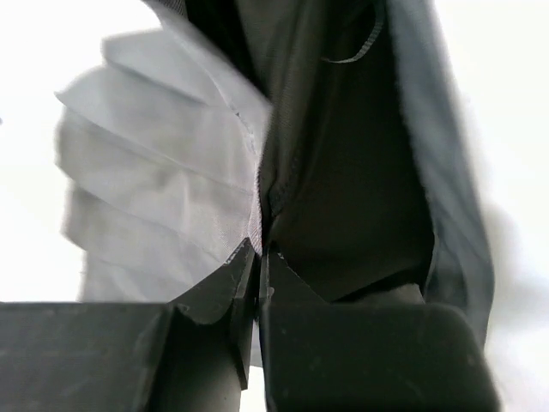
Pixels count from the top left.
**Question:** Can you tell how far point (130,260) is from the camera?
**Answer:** Its depth is about 0.314 m.

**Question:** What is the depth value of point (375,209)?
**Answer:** Close to 0.194 m.

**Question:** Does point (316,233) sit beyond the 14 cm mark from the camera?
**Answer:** Yes

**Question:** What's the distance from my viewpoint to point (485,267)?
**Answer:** It's roughly 0.183 m from the lens.

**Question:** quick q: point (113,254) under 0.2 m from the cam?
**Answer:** No

